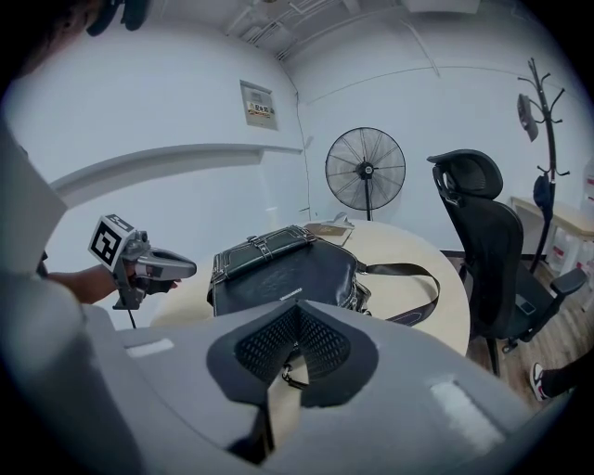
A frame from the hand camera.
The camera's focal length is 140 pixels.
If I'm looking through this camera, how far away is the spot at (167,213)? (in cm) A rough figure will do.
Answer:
78
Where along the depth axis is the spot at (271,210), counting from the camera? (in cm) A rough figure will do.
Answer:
60
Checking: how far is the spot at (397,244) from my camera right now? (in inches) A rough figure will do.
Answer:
17
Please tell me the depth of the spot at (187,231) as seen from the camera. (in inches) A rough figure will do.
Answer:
36
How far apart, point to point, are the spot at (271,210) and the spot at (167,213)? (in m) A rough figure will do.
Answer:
0.83
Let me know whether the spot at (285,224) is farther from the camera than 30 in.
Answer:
yep
